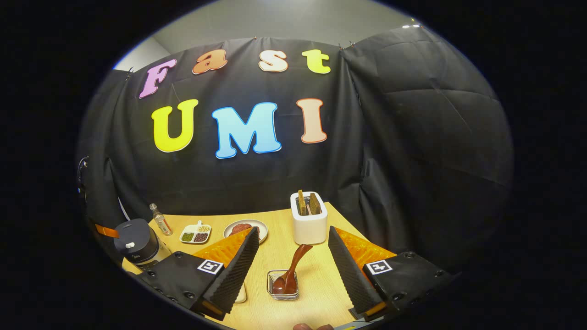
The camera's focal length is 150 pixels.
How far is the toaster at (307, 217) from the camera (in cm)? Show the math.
True size: about 11.7 cm
Opposite edges: (292, 219), (327, 216)
Apparent size = sqrt((327 - 292)^2 + (219 - 216)^2) = 35 px
Distance from the camera = focal length * true size / apparent size = 150 * 11.7 / 35 = 50.1 cm
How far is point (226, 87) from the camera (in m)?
0.65
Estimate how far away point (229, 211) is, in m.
0.78
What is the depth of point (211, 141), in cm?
69.1
